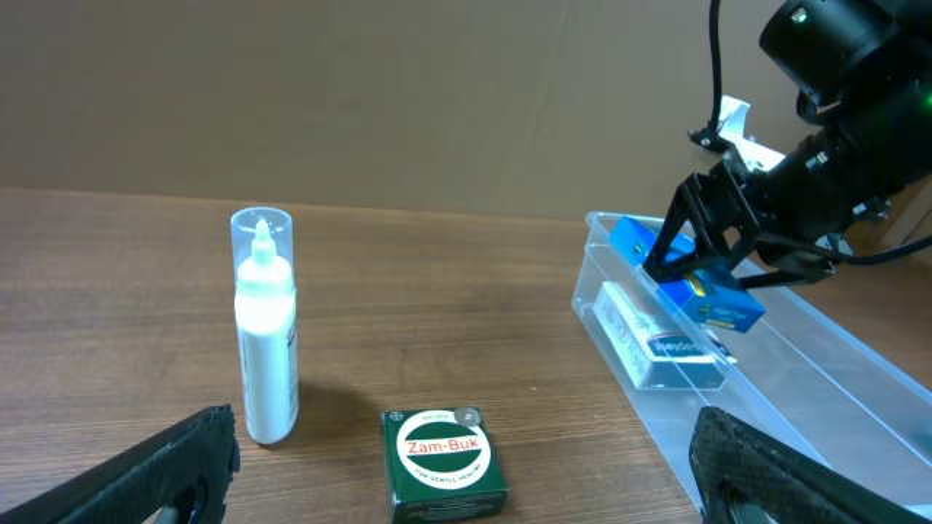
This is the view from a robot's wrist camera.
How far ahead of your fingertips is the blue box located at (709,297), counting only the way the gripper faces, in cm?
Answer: 23.3
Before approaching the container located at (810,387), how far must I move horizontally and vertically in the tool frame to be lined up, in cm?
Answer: 25.9 right; 16.7 down
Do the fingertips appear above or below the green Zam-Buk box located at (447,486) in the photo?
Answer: above
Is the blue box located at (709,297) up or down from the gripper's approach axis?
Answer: down
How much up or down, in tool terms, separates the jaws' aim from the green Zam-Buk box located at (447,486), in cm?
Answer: 15.0 down
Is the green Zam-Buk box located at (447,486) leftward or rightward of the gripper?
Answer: left
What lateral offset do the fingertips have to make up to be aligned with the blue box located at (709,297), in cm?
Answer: 18.0 right
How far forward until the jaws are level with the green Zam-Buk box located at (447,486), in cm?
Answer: 10.6
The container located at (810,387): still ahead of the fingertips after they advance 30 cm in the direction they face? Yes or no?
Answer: no
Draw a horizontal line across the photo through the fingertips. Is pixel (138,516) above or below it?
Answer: below
